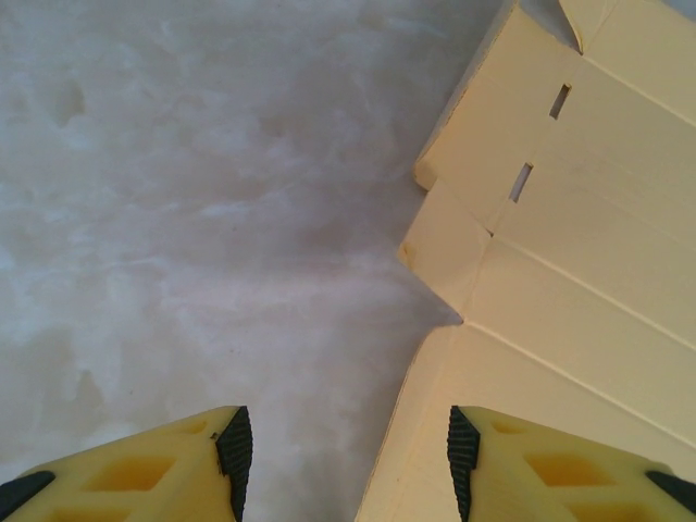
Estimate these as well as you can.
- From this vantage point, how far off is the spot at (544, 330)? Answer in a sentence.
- The distance from the camera to the spot at (544, 330) is 0.180 m.
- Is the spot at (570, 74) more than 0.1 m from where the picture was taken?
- Yes
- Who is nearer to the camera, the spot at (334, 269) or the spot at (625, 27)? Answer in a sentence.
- Between the spot at (334, 269) and the spot at (625, 27), the lens is nearest to the spot at (334, 269).
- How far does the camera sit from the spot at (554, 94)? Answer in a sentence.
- Seen from the camera, the spot at (554, 94) lies at a depth of 0.197 m.
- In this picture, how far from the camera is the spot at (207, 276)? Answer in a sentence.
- The scene depth at the spot at (207, 276) is 0.164 m.
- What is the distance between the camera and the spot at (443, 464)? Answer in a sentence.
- The distance from the camera to the spot at (443, 464) comes out to 0.166 m.
